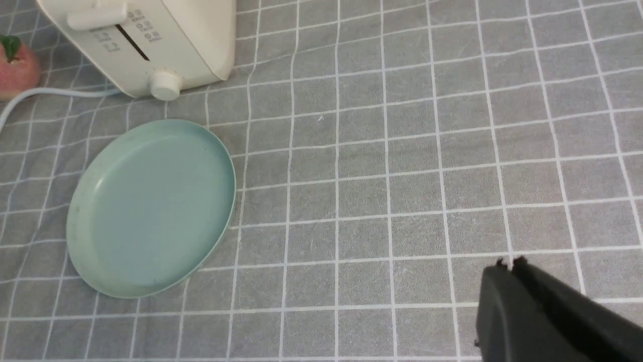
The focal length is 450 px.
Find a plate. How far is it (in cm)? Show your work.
Pixel: (150, 206)
Edges: (89, 284), (211, 132)
Size in pixels = √((211 - 89)² + (284 - 132)²) = 195 px
True size ≈ 19.2 cm
Distance = focal length × true size / size in pixels = 450 × 19.2 / 195 = 44.3 cm
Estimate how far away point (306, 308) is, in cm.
39.9
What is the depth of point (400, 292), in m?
0.384
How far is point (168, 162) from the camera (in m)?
0.495
